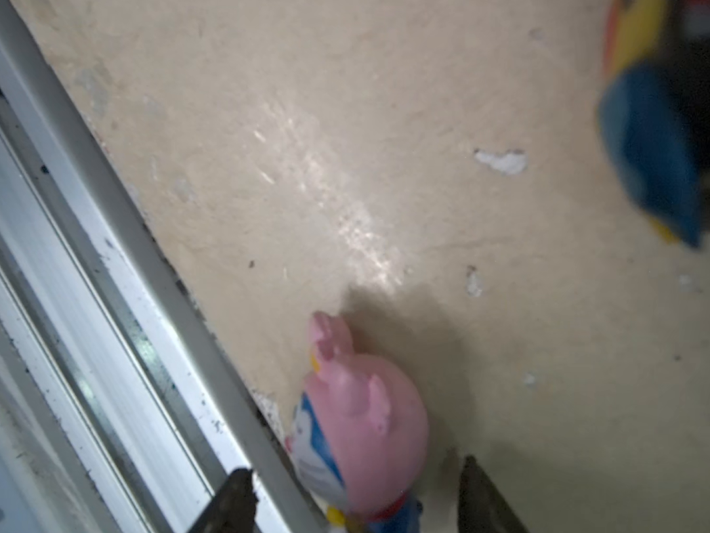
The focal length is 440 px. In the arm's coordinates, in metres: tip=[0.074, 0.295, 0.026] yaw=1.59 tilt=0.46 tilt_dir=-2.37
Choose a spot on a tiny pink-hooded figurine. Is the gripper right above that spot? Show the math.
Tiny pink-hooded figurine: pixel (357, 440)
Spot straight below the gripper: (352, 500)
Gap right in the image: about 0.003 m
Gap up in the image: about 0.016 m
Image right, in the arm's axes = (cos(yaw), sin(yaw)) = (cos(1.59), sin(1.59)) = (-0.019, 1.000)
Image up, in the arm's axes = (-sin(yaw), cos(yaw)) = (-1.000, -0.019)
Move = gap right * image right + gap up * image up = 0.003 * (-0.019, 1.000) + 0.016 * (-1.000, -0.019) = (-0.016, 0.003) m
New position = tip + move = (0.074, 0.295) + (-0.016, 0.003) = (0.058, 0.298) m
Length of the move = sqrt((-0.016)^2 + 0.003^2) = 0.016 m
Lined up (within 0.02 m)? 0.016 < 0.02, so yes
